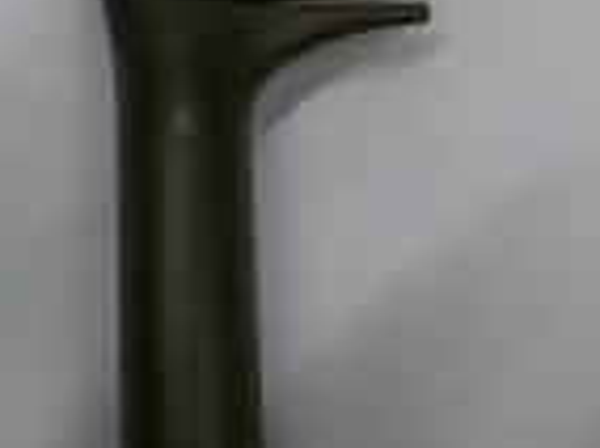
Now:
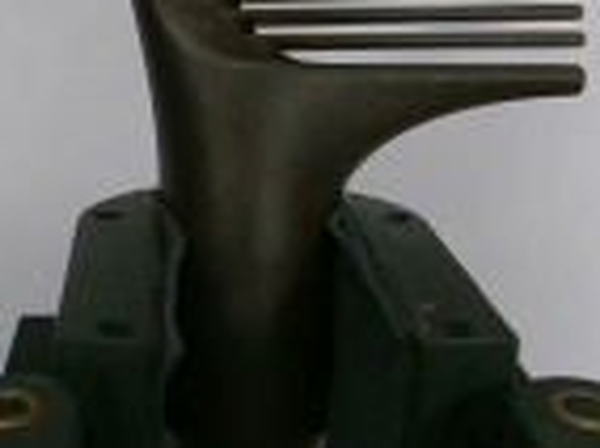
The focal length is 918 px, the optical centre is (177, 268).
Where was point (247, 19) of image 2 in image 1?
moved
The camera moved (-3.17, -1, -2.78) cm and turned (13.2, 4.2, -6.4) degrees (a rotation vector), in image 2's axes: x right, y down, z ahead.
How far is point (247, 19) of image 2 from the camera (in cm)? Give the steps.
In image 1: it moved, so can't triangulate
Estimated depth ≈ 9.7 cm
